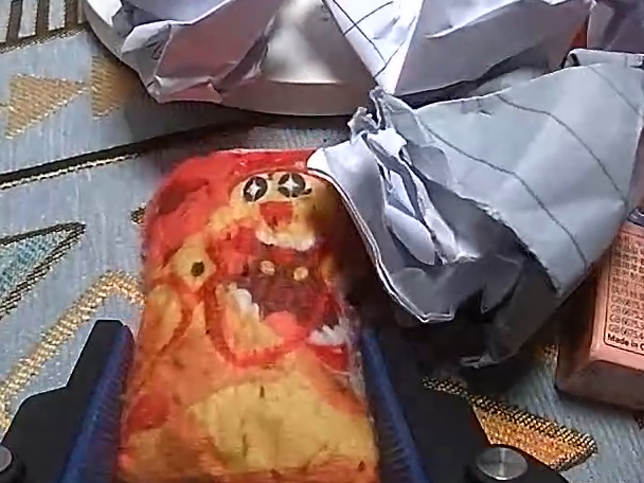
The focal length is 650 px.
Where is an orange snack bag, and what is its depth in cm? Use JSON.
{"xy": [245, 397], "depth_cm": 10.0}
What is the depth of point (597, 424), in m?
0.116
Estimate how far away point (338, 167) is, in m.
0.109
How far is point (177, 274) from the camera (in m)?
0.116
